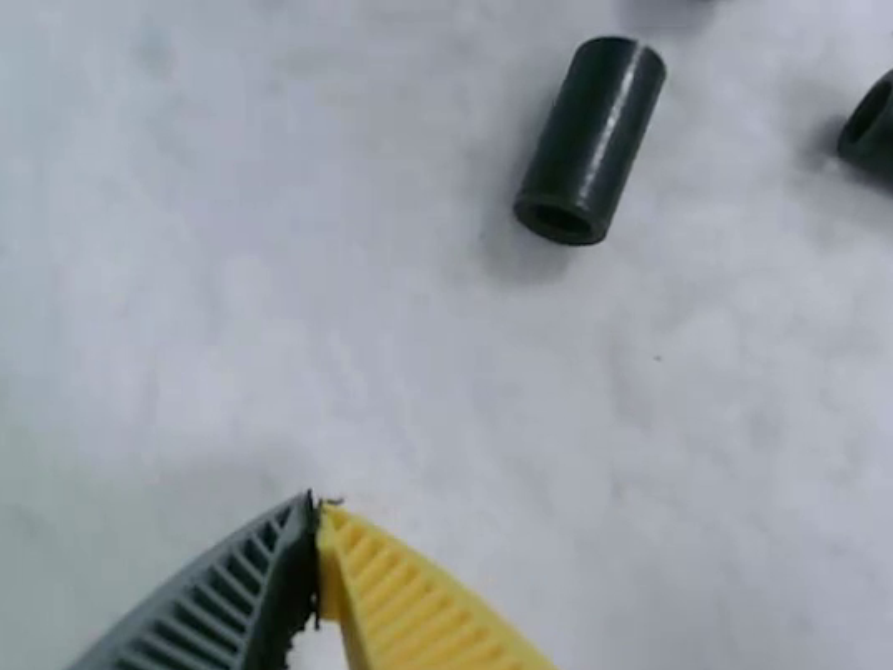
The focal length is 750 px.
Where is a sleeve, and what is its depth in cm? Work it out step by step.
Position in the image: (591, 142)
Edge pixels: (546, 122), (636, 157)
Apparent size = sqrt((636 - 546)**2 + (157 - 122)**2) = 97 px
Real size ~ 1.7 cm
Distance from the camera = focal length * real size / apparent size = 750 * 1.7 / 97 = 13.1 cm
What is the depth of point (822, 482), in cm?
13.9
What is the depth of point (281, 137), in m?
0.151
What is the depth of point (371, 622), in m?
0.102
